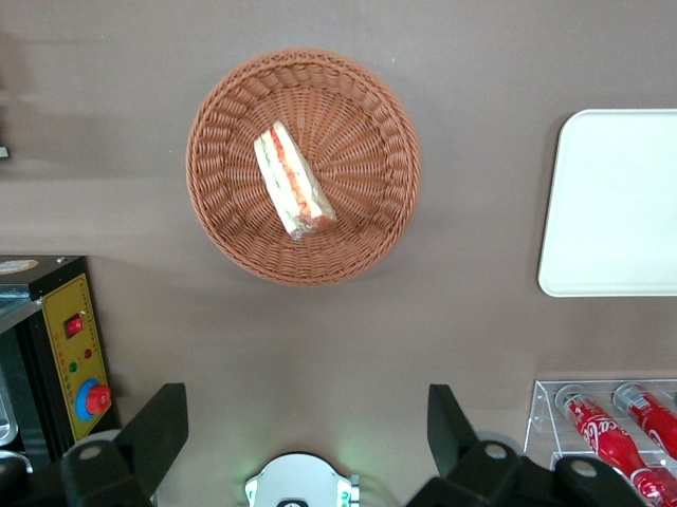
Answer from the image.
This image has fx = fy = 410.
> At what distance from the camera does the sandwich seen at (293, 182) appear? (in cm) Leave out the unit.
47.1
> which one is more distant the spot at (57, 61) or the spot at (600, 319)
spot at (600, 319)
> Guess how far the spot at (183, 487) is from the lens. (in cm) Leave out the unit.
73.7
> Depth reading at the spot at (647, 221)? (in cm) Leave out the unit.
58.6
> What's the range from the camera to the spot at (176, 332)? (in cm) Leave out the unit.
64.0
> What depth does the camera see the spot at (133, 398) at? (in cm) Leave out the unit.
67.7
